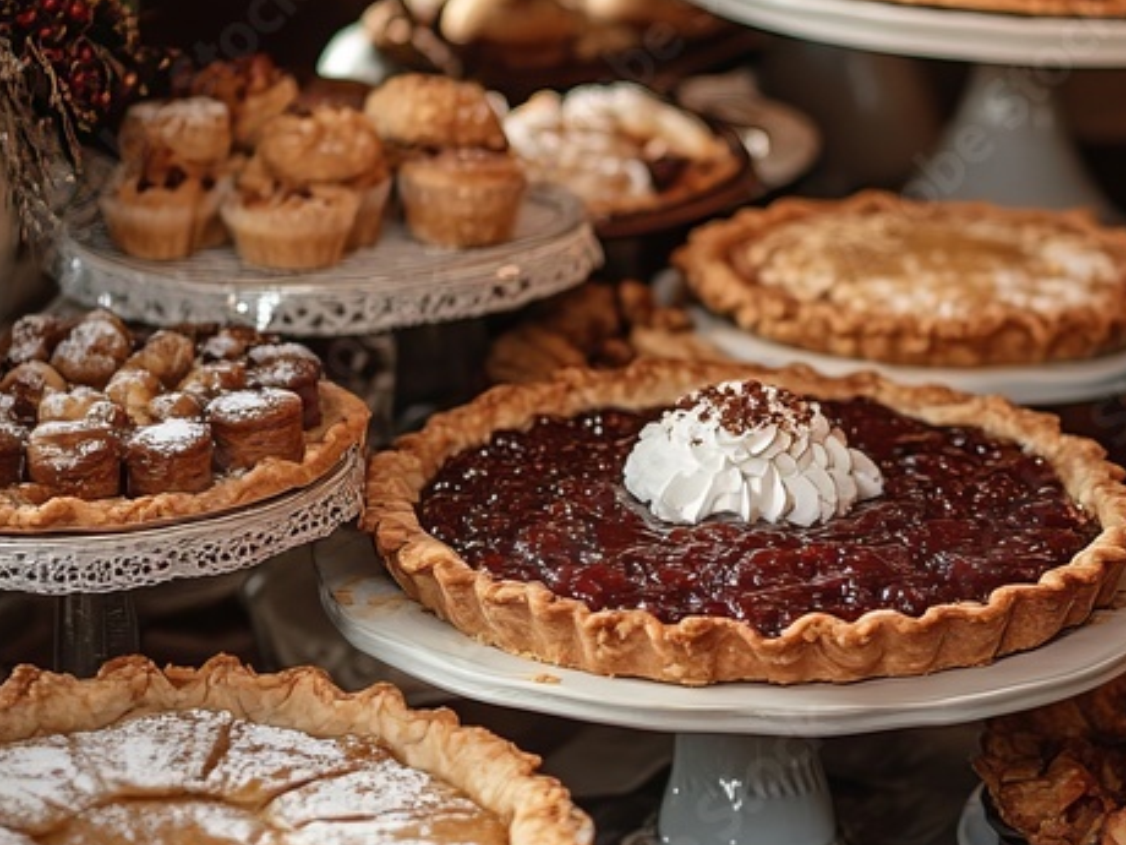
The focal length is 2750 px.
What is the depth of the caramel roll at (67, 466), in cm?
203.5
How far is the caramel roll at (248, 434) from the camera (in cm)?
211.9
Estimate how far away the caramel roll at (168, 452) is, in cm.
205.1
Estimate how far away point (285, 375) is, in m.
2.225
